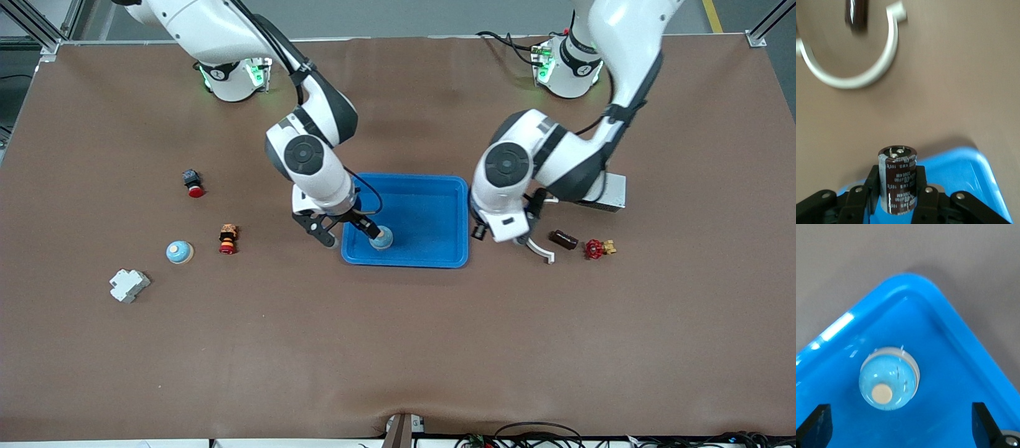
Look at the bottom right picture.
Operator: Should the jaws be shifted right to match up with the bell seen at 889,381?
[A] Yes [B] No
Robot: [B] No
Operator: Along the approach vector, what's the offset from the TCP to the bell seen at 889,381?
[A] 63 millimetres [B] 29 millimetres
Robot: [A] 63 millimetres
